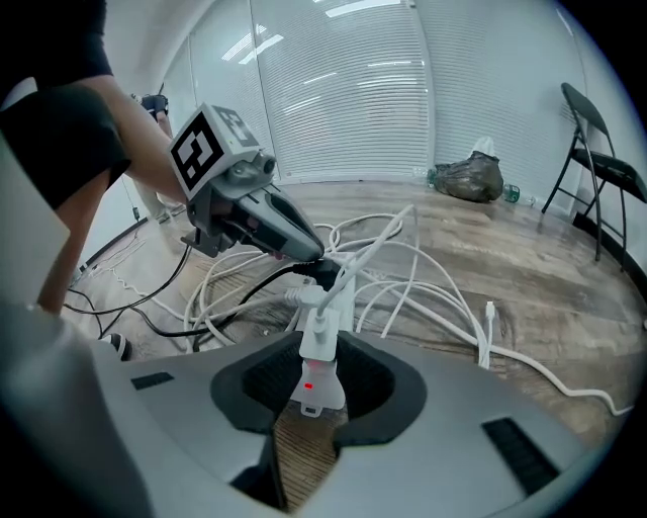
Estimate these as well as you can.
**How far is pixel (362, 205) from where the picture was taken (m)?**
0.501

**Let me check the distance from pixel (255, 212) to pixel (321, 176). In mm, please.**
1041

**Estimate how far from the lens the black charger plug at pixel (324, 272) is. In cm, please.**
17.3

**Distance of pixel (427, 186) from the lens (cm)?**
66.2

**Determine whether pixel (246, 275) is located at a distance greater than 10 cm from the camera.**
Yes

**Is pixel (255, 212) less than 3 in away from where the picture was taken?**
No

